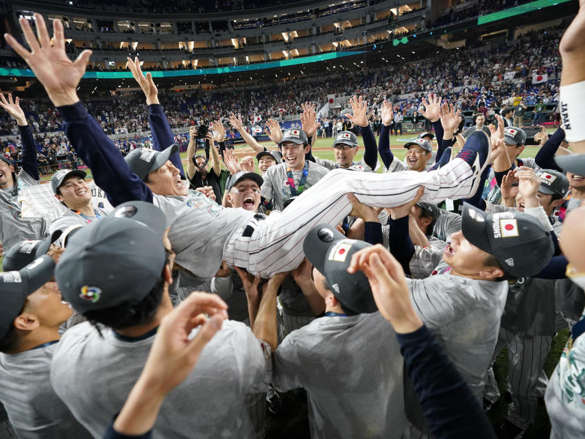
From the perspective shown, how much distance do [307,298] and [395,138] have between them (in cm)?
1943

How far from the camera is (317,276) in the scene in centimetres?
194

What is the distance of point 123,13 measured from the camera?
39111 millimetres

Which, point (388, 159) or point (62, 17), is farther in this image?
point (62, 17)

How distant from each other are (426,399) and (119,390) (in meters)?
1.22

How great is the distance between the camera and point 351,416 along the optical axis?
1780 millimetres

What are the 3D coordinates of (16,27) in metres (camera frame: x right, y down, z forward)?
(-29.67, -20.55, 32.02)

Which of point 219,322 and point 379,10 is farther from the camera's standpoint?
point 379,10

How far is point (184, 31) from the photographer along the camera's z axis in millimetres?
43772

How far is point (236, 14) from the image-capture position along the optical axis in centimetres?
4402

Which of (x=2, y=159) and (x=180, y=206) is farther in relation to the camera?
(x=2, y=159)

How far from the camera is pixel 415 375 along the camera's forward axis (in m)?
1.11

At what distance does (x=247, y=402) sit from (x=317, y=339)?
765 millimetres

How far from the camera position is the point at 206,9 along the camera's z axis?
1775 inches

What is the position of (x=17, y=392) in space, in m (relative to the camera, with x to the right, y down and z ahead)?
(-1.47, 0.92, 1.59)

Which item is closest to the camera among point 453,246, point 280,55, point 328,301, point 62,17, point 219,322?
point 219,322

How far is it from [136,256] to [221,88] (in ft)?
159

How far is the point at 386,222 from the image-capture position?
12.5 feet

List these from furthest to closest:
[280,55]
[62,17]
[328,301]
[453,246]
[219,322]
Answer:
[280,55]
[62,17]
[453,246]
[328,301]
[219,322]

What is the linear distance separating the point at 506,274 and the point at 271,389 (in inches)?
92.9

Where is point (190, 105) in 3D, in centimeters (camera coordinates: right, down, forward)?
(-1411, -1582, 4189)

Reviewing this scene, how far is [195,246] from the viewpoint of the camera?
2.36 m

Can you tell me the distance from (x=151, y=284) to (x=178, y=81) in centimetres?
4710
